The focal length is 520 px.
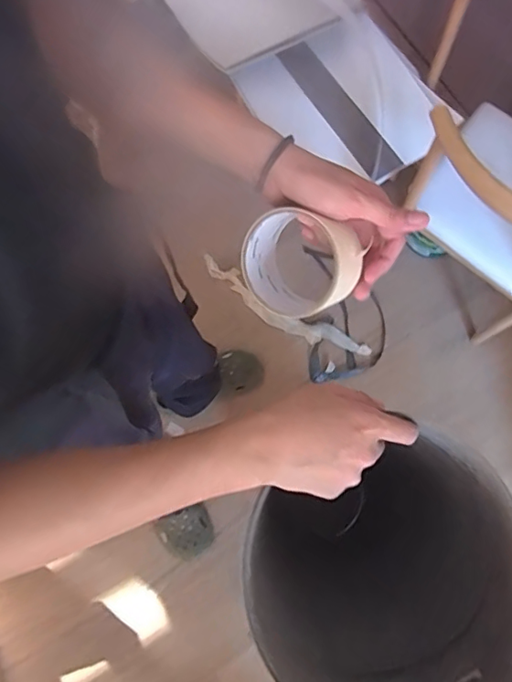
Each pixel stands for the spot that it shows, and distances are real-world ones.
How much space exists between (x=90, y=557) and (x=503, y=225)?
1.184m

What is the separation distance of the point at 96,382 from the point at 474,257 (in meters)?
0.815

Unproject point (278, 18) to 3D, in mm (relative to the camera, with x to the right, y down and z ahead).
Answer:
(53, -762, 1101)

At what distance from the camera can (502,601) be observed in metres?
0.448

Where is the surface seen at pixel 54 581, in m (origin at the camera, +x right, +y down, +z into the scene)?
(-0.445, 0.521, 1.332)

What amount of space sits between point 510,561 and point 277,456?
0.229 meters

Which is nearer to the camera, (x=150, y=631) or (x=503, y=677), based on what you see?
(x=503, y=677)

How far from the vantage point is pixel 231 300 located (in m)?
1.433

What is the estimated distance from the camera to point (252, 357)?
1.398 m

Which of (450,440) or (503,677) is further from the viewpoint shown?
(450,440)

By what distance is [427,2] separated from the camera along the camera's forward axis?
4.649 feet

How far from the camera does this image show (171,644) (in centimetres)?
129.8

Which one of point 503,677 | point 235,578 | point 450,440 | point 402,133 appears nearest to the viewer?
point 503,677

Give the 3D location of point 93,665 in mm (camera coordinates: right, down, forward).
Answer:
(-342, 685, 1307)

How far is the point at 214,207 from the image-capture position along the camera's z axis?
1.399 metres

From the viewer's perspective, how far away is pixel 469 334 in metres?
1.384

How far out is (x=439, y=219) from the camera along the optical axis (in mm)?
1003

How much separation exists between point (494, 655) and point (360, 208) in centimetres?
36.0

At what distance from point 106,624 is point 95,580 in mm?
96

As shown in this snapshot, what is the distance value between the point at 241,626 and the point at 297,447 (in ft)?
3.298

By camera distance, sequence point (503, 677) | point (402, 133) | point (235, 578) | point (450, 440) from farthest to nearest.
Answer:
point (235, 578)
point (402, 133)
point (450, 440)
point (503, 677)

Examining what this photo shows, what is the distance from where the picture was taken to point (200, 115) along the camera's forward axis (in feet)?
1.255

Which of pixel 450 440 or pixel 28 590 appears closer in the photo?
pixel 450 440
